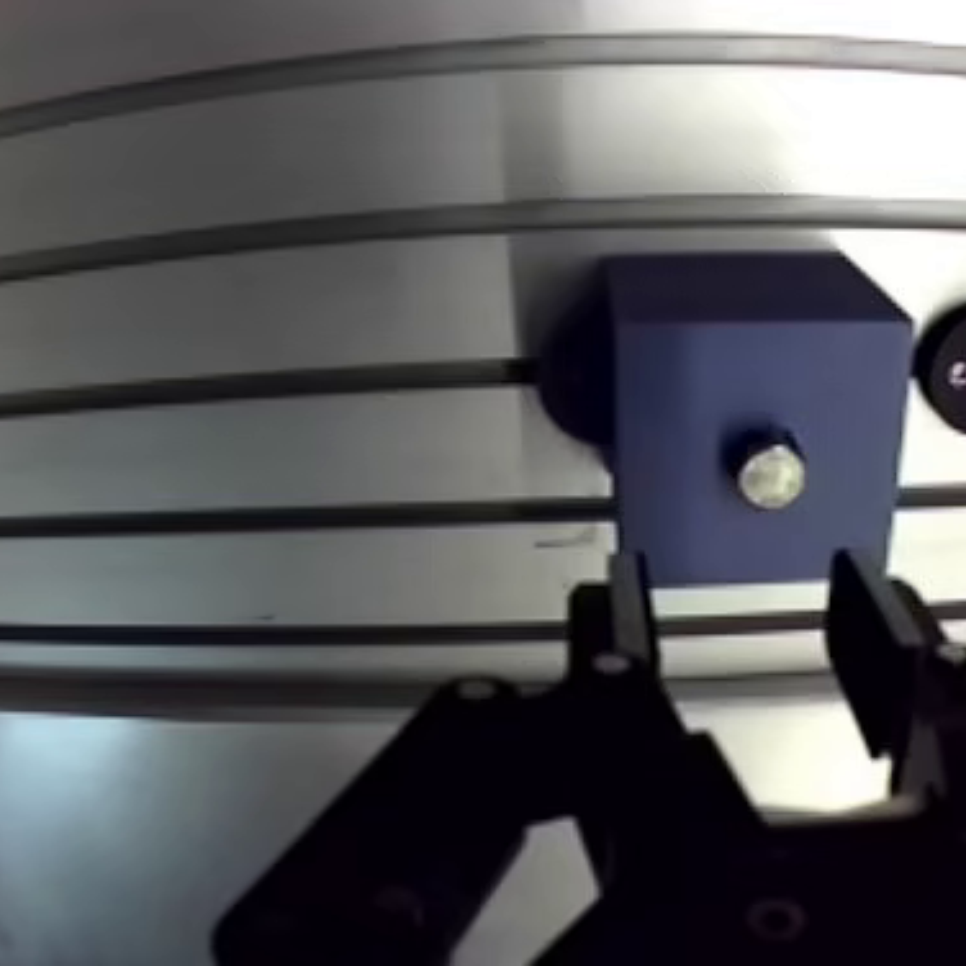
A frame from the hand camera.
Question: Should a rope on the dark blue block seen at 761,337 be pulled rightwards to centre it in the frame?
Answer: no

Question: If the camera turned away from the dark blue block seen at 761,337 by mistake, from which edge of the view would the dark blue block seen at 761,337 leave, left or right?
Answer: right

